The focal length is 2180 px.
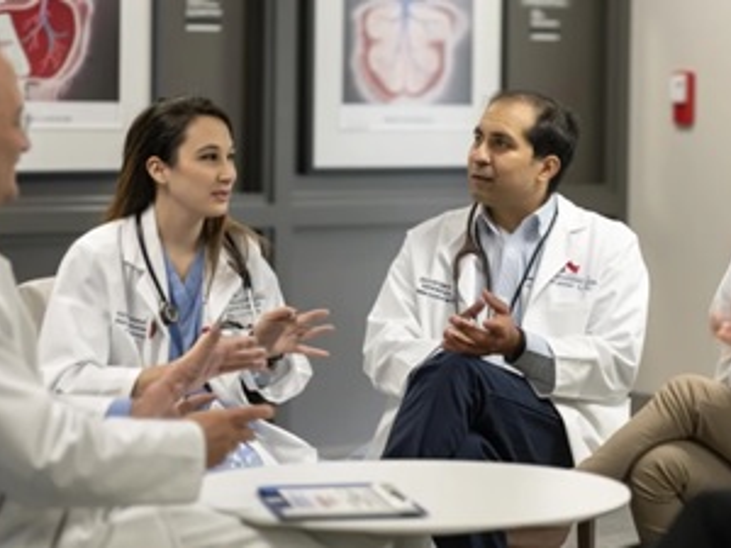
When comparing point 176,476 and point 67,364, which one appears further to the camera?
point 67,364

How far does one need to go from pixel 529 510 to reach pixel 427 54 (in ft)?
12.5

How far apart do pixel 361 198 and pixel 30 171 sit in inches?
46.8

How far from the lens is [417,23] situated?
22.9 ft

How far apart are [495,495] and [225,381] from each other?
4.52ft

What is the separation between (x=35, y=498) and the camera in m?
3.10

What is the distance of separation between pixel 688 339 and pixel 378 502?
13.8ft

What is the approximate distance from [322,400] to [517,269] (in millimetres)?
1792

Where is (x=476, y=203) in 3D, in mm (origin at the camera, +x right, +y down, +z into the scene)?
(272, -174, 5345)

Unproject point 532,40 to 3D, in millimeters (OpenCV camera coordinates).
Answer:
(562, -788, 7317)

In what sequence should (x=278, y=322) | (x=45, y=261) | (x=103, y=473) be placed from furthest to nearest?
(x=45, y=261) > (x=278, y=322) > (x=103, y=473)

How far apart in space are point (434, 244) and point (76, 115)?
1.46m

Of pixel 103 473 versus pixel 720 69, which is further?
pixel 720 69

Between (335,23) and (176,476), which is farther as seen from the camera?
(335,23)

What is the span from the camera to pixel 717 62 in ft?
23.6

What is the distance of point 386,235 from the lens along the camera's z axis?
7.01m

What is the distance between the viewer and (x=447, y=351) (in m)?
4.89

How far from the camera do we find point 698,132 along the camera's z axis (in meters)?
7.28

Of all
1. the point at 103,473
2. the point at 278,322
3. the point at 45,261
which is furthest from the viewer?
the point at 45,261

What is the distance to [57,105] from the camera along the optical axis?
20.5 feet

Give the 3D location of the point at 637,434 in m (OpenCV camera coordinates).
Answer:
(0.59, 0.35, 4.68)

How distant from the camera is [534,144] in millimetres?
5260

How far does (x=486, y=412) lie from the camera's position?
4.86 m
